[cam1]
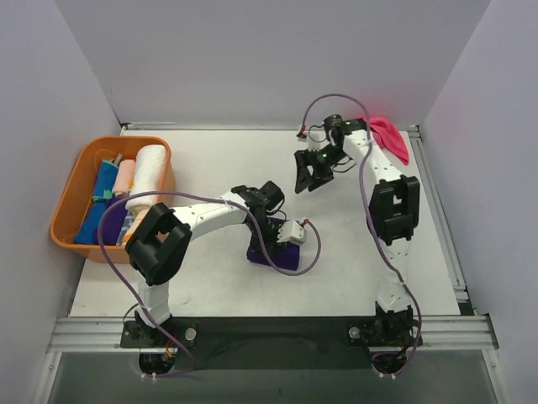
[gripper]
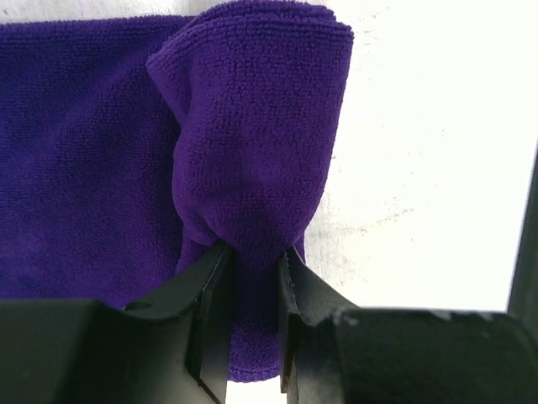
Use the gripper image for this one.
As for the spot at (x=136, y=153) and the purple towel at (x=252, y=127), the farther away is the spot at (x=136, y=153).
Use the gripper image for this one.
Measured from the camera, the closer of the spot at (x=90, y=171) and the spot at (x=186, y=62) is the spot at (x=186, y=62).
